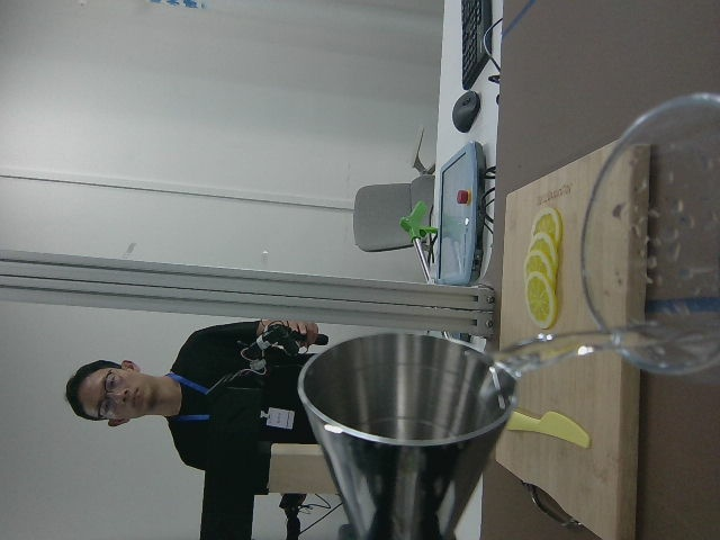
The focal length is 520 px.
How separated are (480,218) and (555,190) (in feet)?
1.628

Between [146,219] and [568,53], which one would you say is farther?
[146,219]

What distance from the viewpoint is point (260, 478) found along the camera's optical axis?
4.090 ft

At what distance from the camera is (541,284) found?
527mm

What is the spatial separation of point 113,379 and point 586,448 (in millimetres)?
1637

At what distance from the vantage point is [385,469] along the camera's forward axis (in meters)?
0.167

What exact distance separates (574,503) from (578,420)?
0.073 metres

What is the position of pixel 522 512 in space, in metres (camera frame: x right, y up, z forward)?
(0.183, -0.270, 0.589)

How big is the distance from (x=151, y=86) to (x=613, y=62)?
2554 mm

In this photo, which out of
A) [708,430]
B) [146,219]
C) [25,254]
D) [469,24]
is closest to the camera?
[708,430]

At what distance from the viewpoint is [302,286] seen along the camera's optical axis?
666 mm

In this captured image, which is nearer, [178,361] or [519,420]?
[519,420]

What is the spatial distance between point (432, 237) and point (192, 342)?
37.15 inches

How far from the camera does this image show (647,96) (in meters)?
0.427

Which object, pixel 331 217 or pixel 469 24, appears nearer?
pixel 469 24

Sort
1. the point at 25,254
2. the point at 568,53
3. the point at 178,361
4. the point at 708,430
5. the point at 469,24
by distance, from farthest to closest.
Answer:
1. the point at 178,361
2. the point at 469,24
3. the point at 25,254
4. the point at 568,53
5. the point at 708,430

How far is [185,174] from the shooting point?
2564 mm

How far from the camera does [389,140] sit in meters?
2.724

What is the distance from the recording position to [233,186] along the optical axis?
259.0 centimetres

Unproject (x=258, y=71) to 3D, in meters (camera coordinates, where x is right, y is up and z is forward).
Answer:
(-0.518, 1.022, 2.652)

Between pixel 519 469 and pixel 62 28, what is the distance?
2.919m

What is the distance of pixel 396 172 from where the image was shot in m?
2.716

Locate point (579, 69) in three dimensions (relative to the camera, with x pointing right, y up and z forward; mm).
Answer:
(225, 209, 536)
